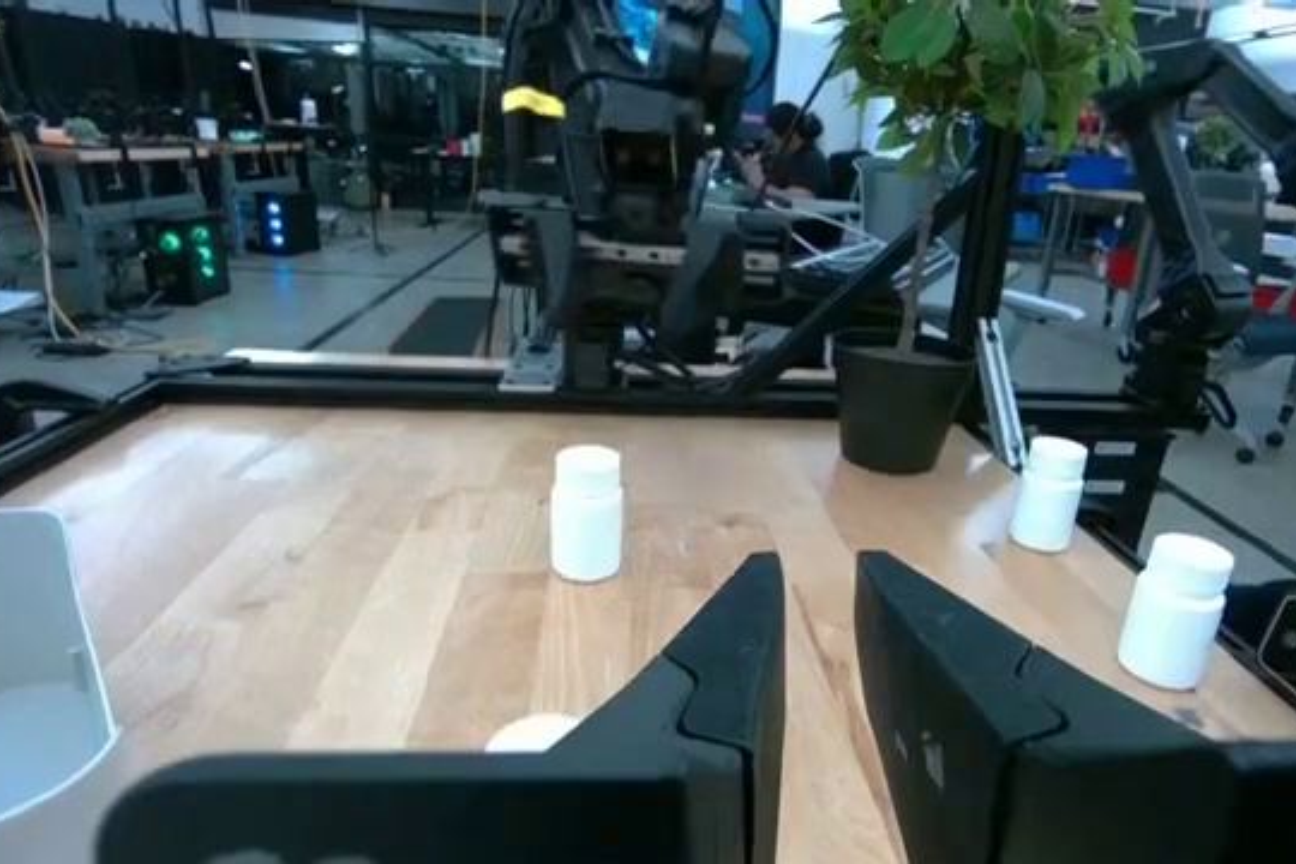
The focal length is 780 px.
The camera sees the bottle seen at x=1174, y=615 at a depth of 38.3 cm.
By my estimate, the white cap seen at x=1191, y=565 is 37.6 cm from the camera.
The longest measurement of the bottle seen at x=1174, y=615 is around 7.9 cm.
